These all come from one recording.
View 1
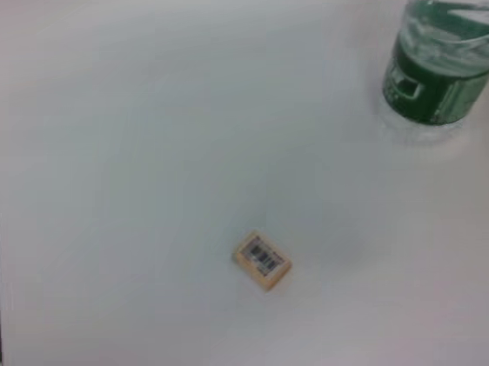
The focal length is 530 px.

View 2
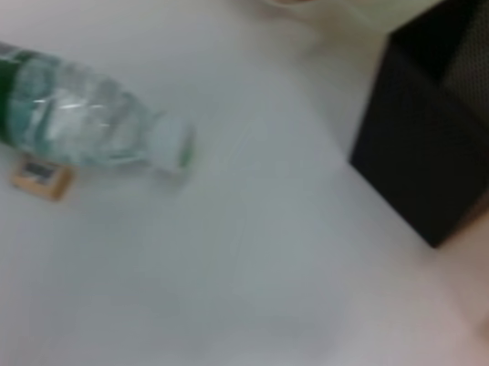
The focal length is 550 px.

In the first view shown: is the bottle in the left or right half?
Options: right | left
right
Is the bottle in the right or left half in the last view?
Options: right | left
left
